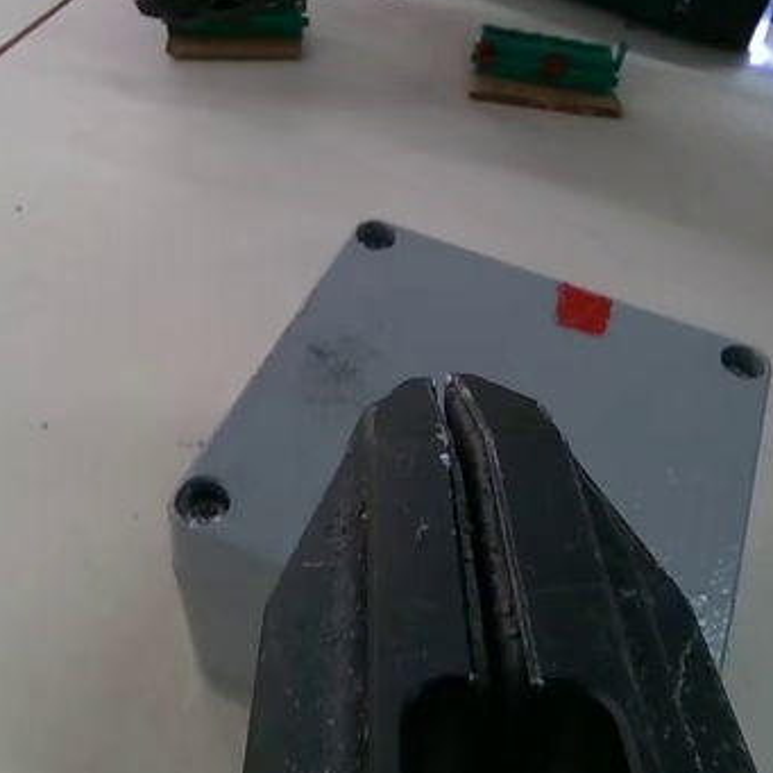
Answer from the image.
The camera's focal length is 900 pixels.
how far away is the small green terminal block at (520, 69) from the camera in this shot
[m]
0.293 metres.

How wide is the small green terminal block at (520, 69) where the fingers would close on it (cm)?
2.2 centimetres.

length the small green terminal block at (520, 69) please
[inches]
1.9 inches.

